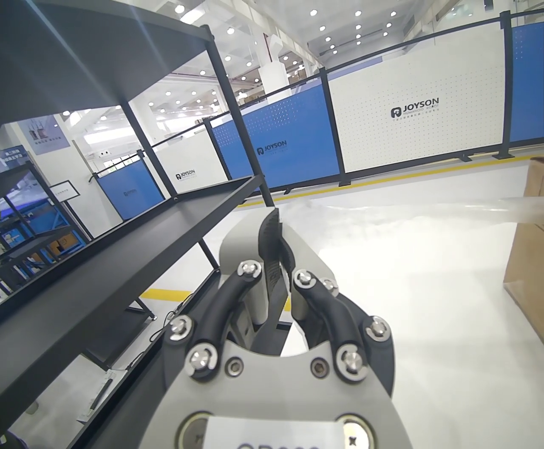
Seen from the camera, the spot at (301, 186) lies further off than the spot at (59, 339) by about 2.39 meters.
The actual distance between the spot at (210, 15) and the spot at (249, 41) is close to 0.82 meters.
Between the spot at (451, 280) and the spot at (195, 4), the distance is 5.34 meters.
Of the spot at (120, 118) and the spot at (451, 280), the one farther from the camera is the spot at (120, 118).
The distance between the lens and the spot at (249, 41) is 3.85 meters.
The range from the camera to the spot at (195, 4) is 3.33 meters.
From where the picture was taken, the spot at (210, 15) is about 3.56 meters away.
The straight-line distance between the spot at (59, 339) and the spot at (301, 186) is 2.52 meters.
